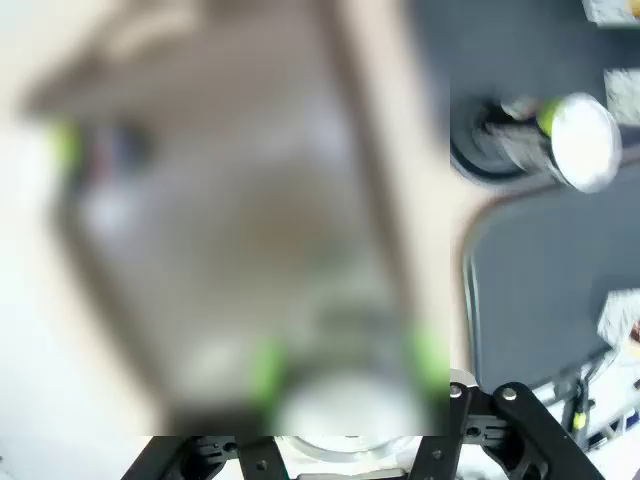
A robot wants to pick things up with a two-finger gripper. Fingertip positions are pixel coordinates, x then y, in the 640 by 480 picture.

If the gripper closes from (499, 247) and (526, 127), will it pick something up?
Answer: No

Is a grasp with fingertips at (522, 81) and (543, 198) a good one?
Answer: Yes

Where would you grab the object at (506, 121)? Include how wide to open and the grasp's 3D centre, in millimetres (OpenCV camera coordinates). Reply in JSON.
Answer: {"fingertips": [[550, 193], [563, 80]], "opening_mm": 74, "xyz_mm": [149, -67, 186]}

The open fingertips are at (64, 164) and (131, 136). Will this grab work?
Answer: Yes

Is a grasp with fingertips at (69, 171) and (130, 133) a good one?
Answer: Yes

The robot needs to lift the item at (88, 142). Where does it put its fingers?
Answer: [[85, 177], [108, 122]]

